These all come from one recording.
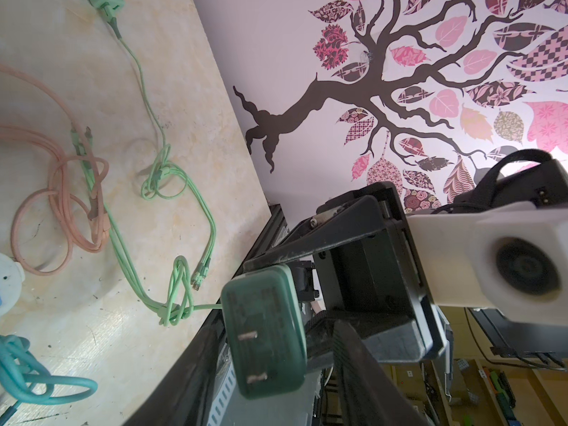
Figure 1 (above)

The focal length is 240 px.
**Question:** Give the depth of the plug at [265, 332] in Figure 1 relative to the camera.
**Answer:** 9.1 centimetres.

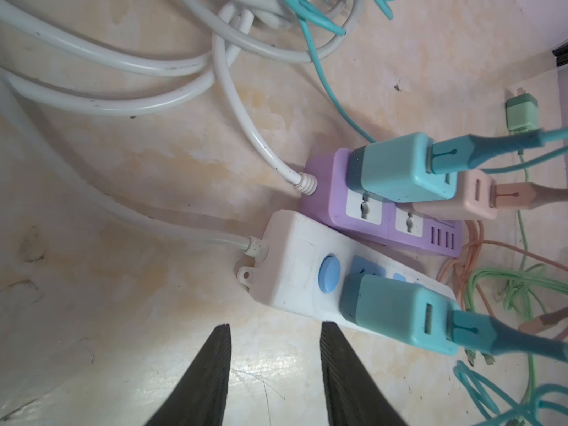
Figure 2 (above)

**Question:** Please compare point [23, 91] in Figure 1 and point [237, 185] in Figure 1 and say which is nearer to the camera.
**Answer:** Point [23, 91] in Figure 1.

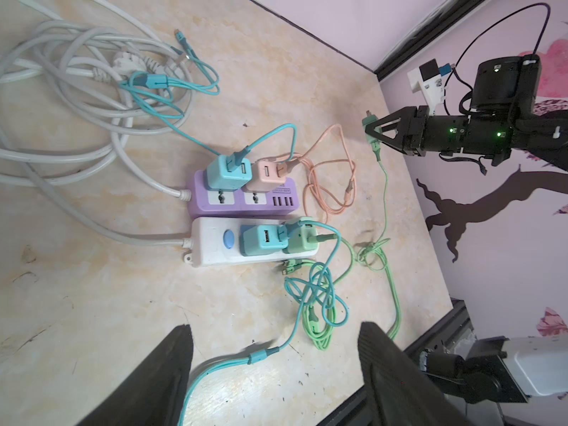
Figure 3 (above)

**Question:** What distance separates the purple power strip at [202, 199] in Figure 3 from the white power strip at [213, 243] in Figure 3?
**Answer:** 5.0 centimetres.

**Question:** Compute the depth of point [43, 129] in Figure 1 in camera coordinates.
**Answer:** 23.1 centimetres.

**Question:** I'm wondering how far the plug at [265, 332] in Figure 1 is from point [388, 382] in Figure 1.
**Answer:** 4.3 centimetres.

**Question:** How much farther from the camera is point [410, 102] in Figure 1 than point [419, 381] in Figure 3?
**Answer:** 50.7 centimetres.

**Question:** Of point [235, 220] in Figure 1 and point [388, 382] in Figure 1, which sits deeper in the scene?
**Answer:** Point [235, 220] in Figure 1.

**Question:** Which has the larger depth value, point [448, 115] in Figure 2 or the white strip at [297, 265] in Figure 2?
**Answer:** Point [448, 115] in Figure 2.

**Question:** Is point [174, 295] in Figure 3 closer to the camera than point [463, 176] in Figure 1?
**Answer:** Yep.

